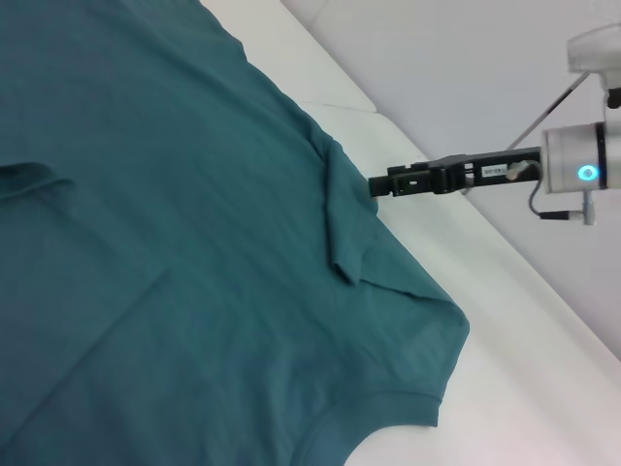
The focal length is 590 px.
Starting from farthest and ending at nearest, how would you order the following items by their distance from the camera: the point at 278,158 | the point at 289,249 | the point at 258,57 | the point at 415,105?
1. the point at 415,105
2. the point at 258,57
3. the point at 278,158
4. the point at 289,249

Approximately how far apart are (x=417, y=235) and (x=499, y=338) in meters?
0.134

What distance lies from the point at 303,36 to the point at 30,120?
0.626 meters

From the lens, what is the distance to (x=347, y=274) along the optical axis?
0.472 m

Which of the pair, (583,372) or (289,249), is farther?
(583,372)

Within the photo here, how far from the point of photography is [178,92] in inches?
20.59

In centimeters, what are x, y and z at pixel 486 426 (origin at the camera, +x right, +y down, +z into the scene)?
(13.7, 14.3, 44.7)

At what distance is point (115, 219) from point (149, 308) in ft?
0.215

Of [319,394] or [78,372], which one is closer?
[78,372]

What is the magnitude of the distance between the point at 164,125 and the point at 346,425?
0.878 ft

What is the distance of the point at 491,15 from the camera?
79.7 cm

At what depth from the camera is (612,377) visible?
70.0cm

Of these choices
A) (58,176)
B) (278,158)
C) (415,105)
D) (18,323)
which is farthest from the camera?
(415,105)

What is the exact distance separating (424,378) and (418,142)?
519 millimetres

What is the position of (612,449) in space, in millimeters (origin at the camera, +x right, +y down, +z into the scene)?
(289, 201, 557)

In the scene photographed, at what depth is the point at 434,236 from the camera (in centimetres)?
66.5

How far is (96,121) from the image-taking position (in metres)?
0.415

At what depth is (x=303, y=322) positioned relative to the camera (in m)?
0.397

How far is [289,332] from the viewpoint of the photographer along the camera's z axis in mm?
380

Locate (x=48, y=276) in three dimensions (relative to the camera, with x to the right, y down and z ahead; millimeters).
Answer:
(-126, 20, 295)

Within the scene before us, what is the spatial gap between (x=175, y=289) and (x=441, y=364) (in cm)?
22.5

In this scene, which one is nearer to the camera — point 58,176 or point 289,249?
point 58,176

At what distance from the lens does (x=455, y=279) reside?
0.616 m
